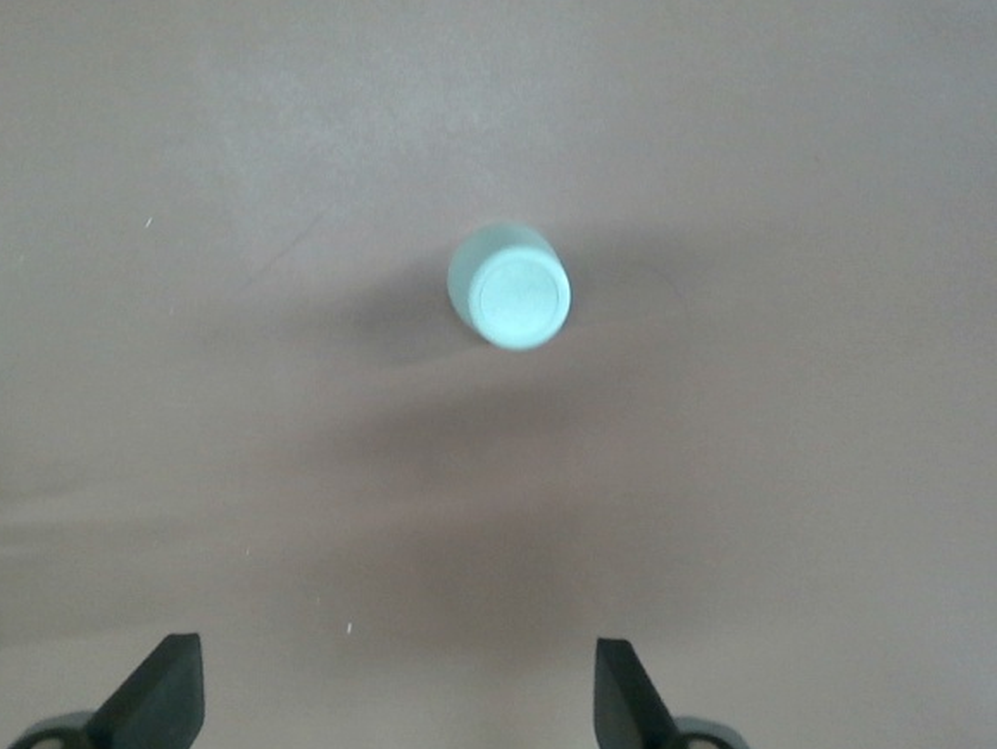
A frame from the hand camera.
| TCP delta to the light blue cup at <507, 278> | right by 4.4 cm, up by 10.8 cm, forward by 21.1 cm |
